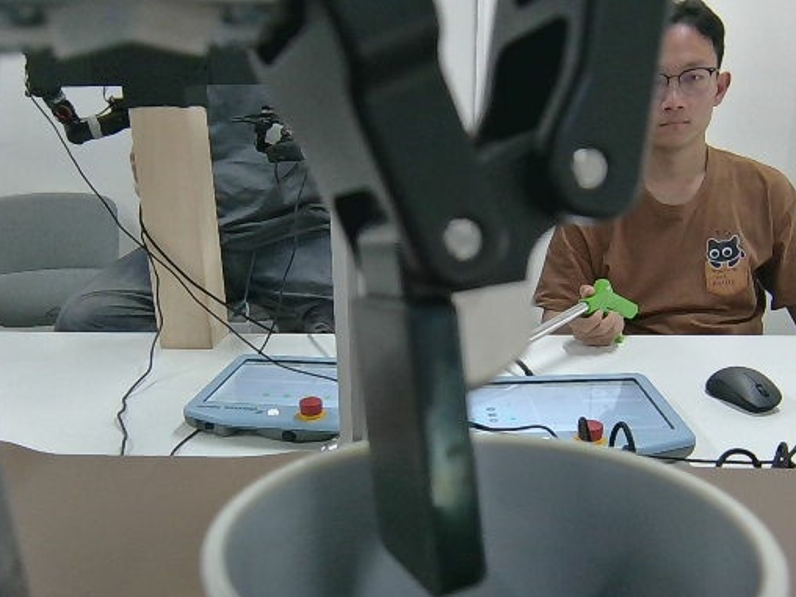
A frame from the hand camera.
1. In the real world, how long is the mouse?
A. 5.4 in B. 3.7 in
B
